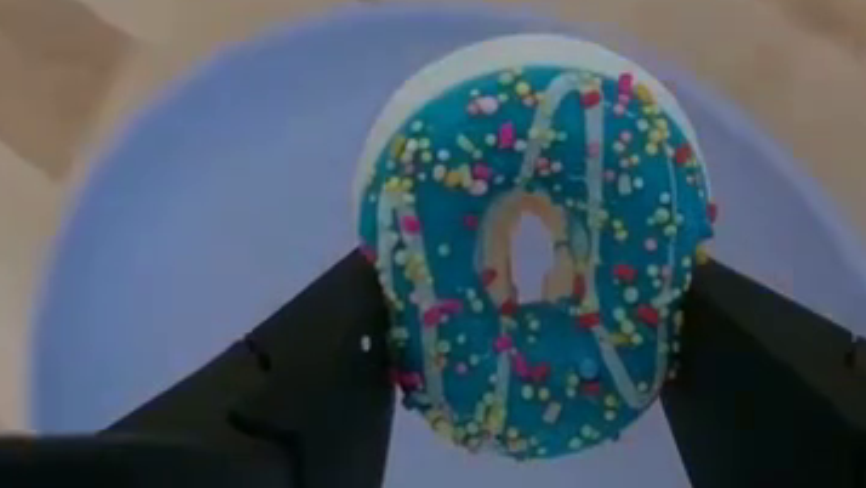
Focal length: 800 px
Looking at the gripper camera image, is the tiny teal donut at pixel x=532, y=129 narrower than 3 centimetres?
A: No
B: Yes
A

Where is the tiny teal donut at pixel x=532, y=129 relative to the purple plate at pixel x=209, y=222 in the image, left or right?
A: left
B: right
B

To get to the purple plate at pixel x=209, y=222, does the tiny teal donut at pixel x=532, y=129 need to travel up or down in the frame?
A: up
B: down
B

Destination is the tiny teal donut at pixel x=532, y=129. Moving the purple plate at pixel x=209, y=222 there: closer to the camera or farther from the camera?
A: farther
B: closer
B

